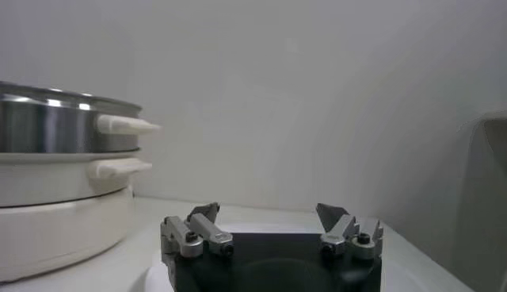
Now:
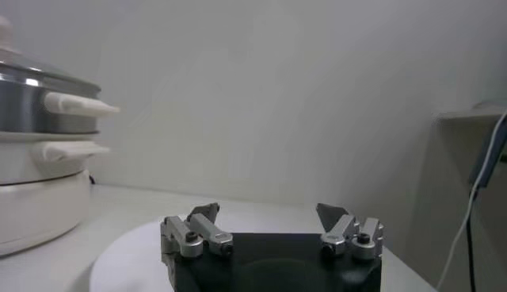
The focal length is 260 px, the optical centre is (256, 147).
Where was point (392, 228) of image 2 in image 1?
[433, 238]
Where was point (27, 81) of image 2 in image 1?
[80, 106]
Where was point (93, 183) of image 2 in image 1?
[134, 196]
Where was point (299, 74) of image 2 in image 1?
[327, 82]
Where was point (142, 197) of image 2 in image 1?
[178, 208]
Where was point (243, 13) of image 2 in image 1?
[270, 25]
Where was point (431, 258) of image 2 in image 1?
[480, 271]
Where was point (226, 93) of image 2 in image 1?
[255, 104]
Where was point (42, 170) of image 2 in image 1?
[94, 187]
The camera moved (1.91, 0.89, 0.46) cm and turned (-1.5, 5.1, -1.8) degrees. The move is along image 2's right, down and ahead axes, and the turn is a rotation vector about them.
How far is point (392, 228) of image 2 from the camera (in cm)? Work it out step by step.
Same point in image 1: (433, 238)
Lens distortion: small
Corrected for the turn = (433, 238) rotated by (1.5, -5.1, 1.8) degrees = (397, 231)
Shift in x = 397 − 392 = 5 px, too small to triangulate
Depth by eye ≈ 74.0 cm
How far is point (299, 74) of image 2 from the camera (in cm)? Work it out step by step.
Same point in image 1: (327, 82)
Lens distortion: small
Corrected for the turn = (327, 82) rotated by (1.5, -5.1, 1.8) degrees = (305, 78)
Shift in x = 305 − 299 = 6 px, too small to triangulate
Depth by eye ≈ 67.9 cm
